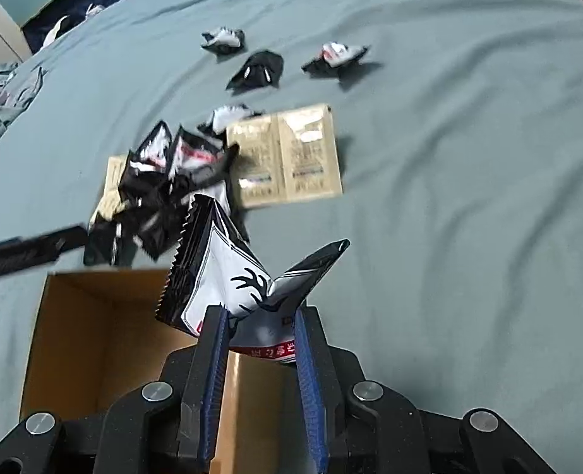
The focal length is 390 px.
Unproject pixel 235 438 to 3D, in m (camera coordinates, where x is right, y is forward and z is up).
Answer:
(-0.026, 0.173, -0.100)

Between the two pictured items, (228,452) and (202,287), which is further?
(228,452)

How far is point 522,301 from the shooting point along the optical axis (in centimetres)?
21.9

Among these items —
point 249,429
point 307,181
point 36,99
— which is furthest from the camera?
point 36,99

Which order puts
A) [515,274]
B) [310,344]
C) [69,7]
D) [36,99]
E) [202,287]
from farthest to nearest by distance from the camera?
[69,7] → [36,99] → [515,274] → [202,287] → [310,344]

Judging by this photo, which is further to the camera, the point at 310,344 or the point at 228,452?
the point at 228,452

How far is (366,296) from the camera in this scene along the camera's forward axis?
0.849 feet

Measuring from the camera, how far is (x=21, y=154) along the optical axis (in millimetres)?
552

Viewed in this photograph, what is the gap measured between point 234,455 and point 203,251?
109mm

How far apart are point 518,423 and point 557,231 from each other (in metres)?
0.13

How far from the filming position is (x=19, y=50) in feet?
5.46

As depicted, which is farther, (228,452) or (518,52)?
(518,52)

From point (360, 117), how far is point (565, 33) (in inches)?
10.83

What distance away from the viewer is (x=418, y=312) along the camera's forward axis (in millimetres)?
241

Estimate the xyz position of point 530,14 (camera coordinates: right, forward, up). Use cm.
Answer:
(28.8, 33.7, 25.3)

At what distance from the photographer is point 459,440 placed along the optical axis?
66 millimetres

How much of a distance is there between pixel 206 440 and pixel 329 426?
24 mm

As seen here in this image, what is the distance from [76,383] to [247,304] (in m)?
0.23

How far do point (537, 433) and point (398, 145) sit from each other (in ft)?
0.79

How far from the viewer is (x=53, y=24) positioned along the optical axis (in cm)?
147.4

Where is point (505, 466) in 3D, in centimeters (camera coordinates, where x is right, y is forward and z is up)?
(4.1, 5.5, -4.3)

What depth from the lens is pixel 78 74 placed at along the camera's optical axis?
2.094ft

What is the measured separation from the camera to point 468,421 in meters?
0.07
